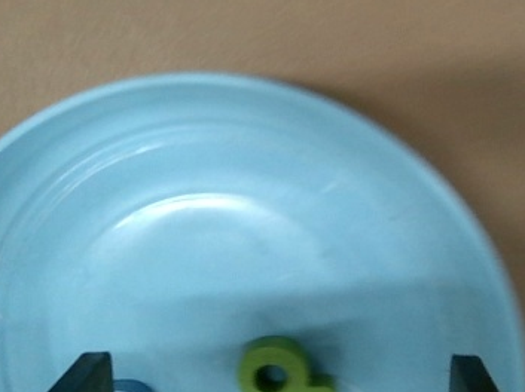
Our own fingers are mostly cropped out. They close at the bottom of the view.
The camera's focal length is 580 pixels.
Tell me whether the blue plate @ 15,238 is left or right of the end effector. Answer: Left for the blue plate @ 15,238.
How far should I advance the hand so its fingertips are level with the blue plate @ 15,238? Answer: Roughly 3.3 cm ahead of the tips.
